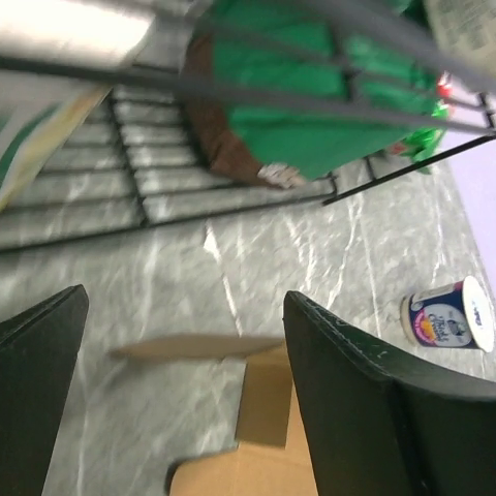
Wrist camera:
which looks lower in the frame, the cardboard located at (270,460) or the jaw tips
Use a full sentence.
The cardboard located at (270,460) is lower in the frame.
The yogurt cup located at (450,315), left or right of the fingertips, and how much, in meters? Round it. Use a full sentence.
Measured sideways from the fingers, the position of the yogurt cup located at (450,315) is 0.24 meters to the right.
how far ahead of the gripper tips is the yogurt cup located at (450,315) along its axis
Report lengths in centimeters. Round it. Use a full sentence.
Projected onto the approach axis, the distance from the fingertips to the yogurt cup located at (450,315) comes to 11 centimeters.
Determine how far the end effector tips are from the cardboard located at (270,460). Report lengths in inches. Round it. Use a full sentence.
The cardboard located at (270,460) is located 6 inches from the end effector's fingertips.
